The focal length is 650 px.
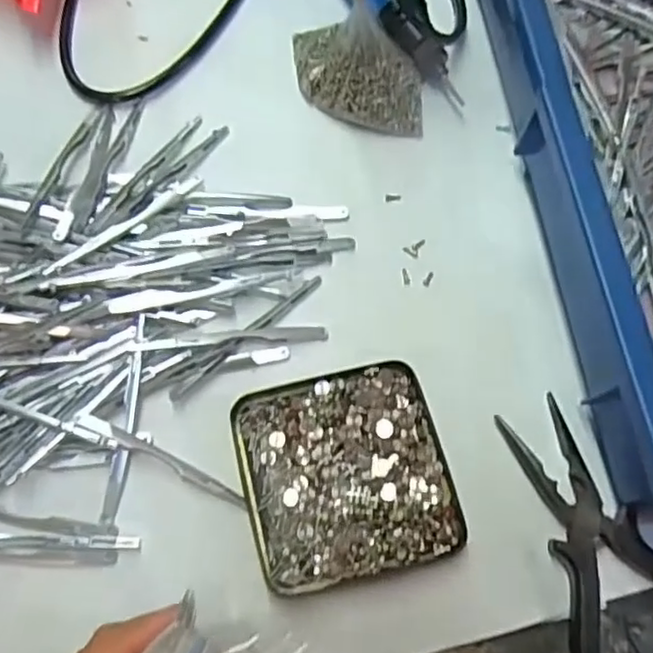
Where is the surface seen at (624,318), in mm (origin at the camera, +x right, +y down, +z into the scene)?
(125, -4, 282)

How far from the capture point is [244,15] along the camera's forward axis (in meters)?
0.414

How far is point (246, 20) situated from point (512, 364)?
10.76 inches

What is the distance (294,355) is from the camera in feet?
1.127

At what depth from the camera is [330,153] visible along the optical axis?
38.5cm

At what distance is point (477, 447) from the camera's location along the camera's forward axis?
33.5cm

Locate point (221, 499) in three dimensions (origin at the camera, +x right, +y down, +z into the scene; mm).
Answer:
(-52, 85, 317)

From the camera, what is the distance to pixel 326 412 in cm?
32.7

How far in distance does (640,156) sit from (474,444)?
19.3 centimetres

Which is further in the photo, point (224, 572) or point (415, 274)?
point (415, 274)

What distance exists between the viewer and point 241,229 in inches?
13.91

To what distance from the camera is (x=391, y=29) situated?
1.231 ft

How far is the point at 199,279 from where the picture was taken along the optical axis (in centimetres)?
34.0

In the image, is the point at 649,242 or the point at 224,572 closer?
the point at 224,572

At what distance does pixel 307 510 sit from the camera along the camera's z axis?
314 millimetres

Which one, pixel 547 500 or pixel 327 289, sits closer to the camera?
pixel 547 500

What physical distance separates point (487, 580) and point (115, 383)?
0.666 feet

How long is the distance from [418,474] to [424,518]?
2.0 cm

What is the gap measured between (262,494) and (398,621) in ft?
0.279

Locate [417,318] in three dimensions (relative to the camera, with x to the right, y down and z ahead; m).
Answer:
(0.049, -0.005, 0.355)

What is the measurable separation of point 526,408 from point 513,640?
10.9cm

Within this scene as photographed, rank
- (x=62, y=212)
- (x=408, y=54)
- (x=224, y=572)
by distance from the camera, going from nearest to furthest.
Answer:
1. (x=224, y=572)
2. (x=62, y=212)
3. (x=408, y=54)

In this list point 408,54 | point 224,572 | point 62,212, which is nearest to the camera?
point 224,572
